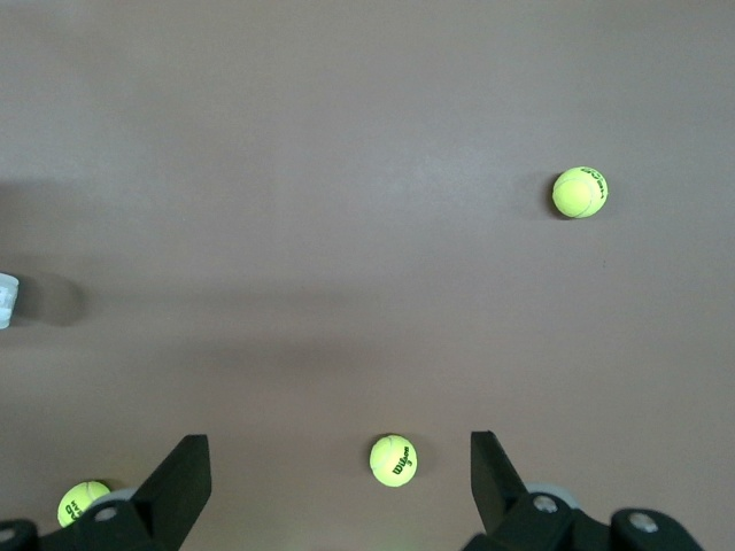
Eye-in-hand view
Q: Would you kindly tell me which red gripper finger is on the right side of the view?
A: The right finger is black, not red.
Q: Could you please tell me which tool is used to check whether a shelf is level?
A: A spirit level.
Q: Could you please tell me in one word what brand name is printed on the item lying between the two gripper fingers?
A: Dunlop
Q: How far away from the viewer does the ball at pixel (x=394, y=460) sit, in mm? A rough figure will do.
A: 615
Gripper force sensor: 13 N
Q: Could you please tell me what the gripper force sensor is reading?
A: It reads 13 N.
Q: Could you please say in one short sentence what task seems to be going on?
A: The gripper seems to be about to pick up tennis balls from a smooth surface.
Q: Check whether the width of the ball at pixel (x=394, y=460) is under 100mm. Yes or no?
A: Yes
